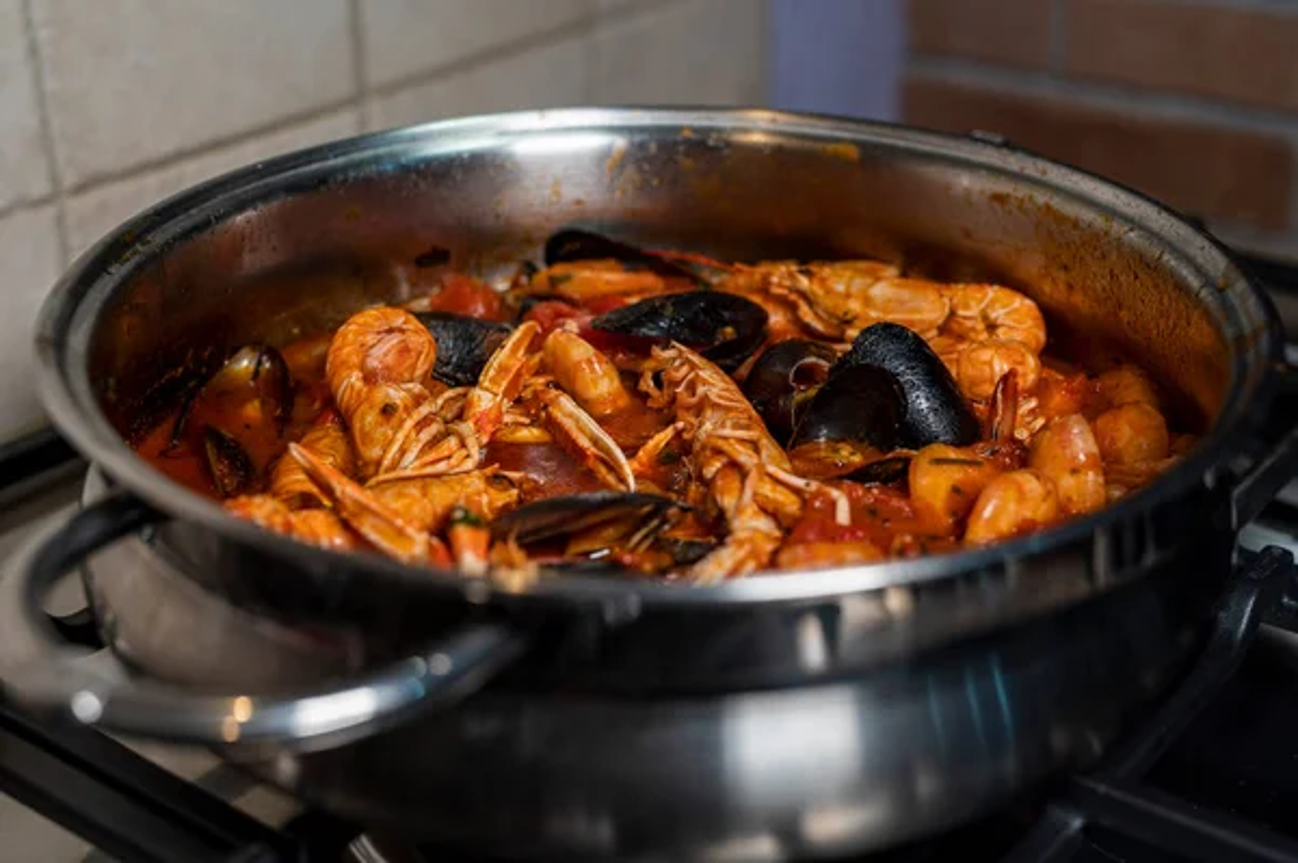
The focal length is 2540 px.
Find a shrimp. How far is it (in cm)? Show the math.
Position in the image: (732, 459)
Edge pixels: (673, 344), (775, 550)
Size in the image = sqrt((775 - 673)**2 + (550 - 344)**2) = 230 px
Physical size ~ 6.5 cm
Depth = focal length * physical size / size in the image = 2540 * 6.5 / 230 = 71.8 cm
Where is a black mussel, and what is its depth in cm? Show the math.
Position in the image: (589, 518)
Edge pixels: (492, 524), (684, 511)
Size in the image = sqrt((684 - 492)**2 + (524 - 511)**2) = 192 px
Physical size ~ 5.1 cm
Depth = focal length * physical size / size in the image = 2540 * 5.1 / 192 = 67.5 cm
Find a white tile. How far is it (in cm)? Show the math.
Position in the image: (189, 174)
Edge pixels: (68, 223), (358, 111)
Size in the image = sqrt((358 - 68)**2 + (223 - 111)**2) = 311 px
Physical size ~ 10.4 cm
Depth = focal length * physical size / size in the image = 2540 * 10.4 / 311 = 84.9 cm
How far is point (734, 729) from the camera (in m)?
0.586
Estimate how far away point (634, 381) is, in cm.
82.6
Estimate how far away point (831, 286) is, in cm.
84.8
